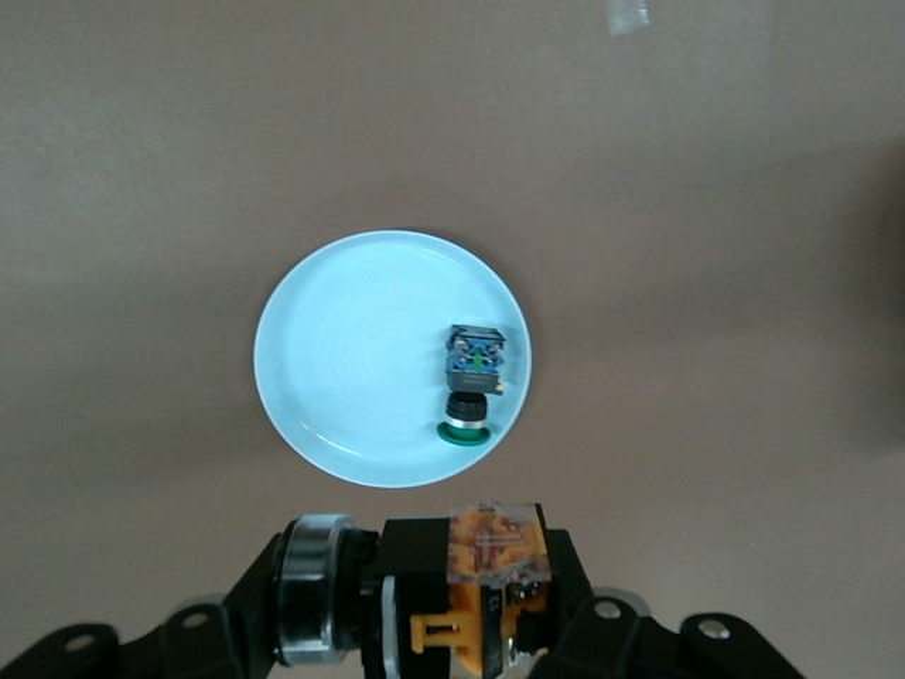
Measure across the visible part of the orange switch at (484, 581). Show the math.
True size ≈ 2.3 cm
Opposite edges: (447, 567), (547, 607)
Size in the image = √((547 - 447)² + (607 - 567)²) = 108 px
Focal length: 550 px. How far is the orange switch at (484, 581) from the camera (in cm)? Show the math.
Distance from the camera = focal length × true size / size in the image = 550 × 2.3 / 108 = 11.7 cm
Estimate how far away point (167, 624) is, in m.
0.107
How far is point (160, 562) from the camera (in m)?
0.424
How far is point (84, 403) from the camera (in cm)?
37.8
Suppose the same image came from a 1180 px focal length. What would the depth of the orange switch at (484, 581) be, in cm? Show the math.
Distance from the camera = focal length × true size / size in the image = 1180 × 2.3 / 108 = 25.1 cm
